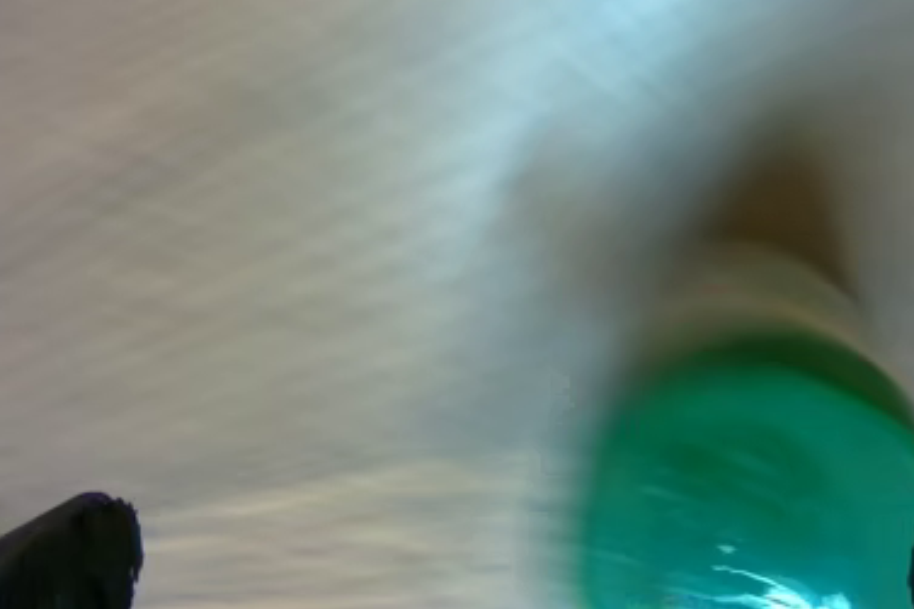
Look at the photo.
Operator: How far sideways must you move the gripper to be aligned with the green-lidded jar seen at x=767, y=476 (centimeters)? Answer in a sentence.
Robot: Lining my fingers up with the green-lidded jar seen at x=767, y=476 takes a sideways move of 3.2 centimetres right.
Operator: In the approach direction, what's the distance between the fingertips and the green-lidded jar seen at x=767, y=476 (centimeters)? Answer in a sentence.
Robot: The forward offset of the green-lidded jar seen at x=767, y=476 from the gripper's fingertips along the gripper's pointing direction is 1.7 centimetres.
